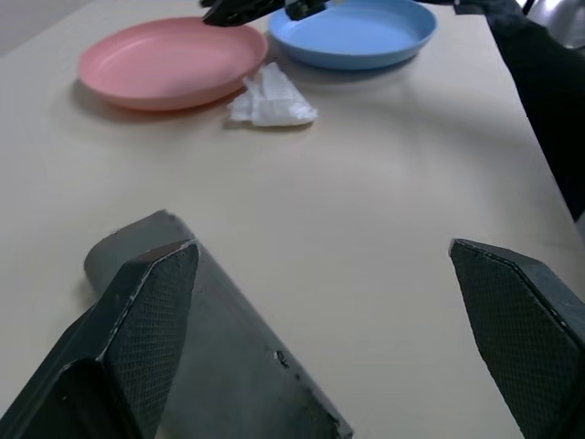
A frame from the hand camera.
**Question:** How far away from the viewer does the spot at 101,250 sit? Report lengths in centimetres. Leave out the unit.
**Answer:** 19.7

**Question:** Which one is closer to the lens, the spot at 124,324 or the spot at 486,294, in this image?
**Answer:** spot at 124,324

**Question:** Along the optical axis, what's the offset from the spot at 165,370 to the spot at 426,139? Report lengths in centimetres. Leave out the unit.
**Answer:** 23.0

